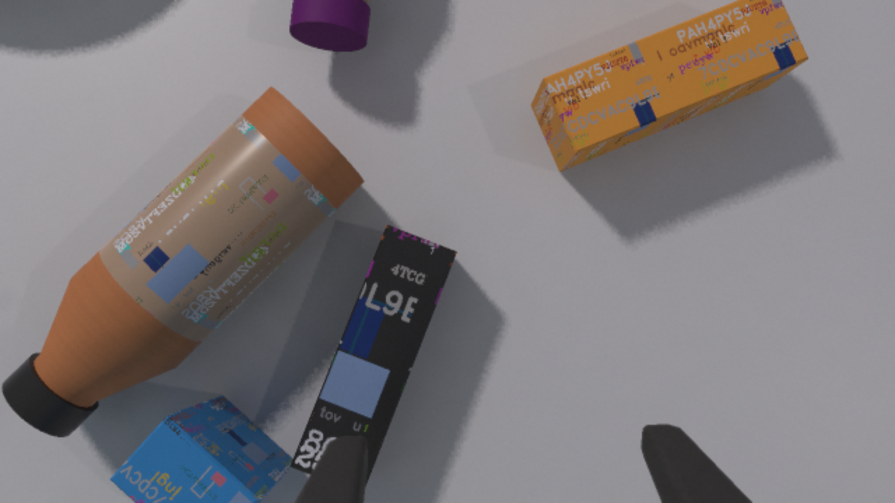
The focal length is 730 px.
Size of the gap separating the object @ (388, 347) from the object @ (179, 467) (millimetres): 4 millimetres
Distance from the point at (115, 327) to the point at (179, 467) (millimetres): 53 millimetres
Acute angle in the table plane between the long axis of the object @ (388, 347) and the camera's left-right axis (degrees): 69 deg
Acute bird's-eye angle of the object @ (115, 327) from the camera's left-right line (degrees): 45 deg
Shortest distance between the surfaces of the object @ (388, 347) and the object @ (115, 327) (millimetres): 18 millimetres
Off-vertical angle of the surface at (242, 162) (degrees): 79 deg
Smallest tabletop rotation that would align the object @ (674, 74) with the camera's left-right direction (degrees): 22 deg
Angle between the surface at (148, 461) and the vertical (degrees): 90 deg
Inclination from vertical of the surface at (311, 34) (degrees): 0 deg
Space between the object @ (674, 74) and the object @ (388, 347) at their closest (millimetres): 56 millimetres
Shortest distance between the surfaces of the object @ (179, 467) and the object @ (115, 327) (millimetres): 17 millimetres
